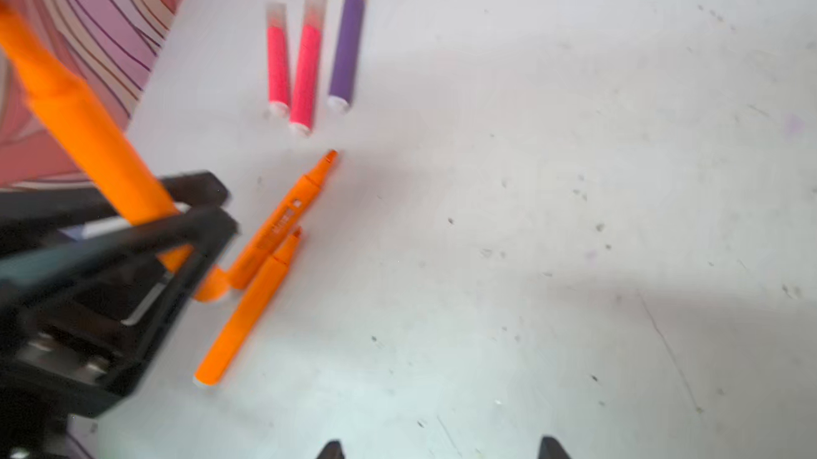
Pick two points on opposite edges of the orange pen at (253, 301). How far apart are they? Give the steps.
Actual size ≈ 11.8 cm
Edges: (202, 383), (300, 228)
Apparent size = √((300 - 202)² + (383 - 228)²) = 183 px
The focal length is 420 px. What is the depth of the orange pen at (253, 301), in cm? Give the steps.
Depth = focal length × actual size / apparent size = 420 × 11.8 / 183 = 27.1 cm
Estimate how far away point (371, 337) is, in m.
0.236
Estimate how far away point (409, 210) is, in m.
0.250
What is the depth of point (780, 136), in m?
0.163
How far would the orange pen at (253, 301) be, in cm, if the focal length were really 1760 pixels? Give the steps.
Depth = focal length × actual size / apparent size = 1760 × 11.8 / 183 = 113.5 cm
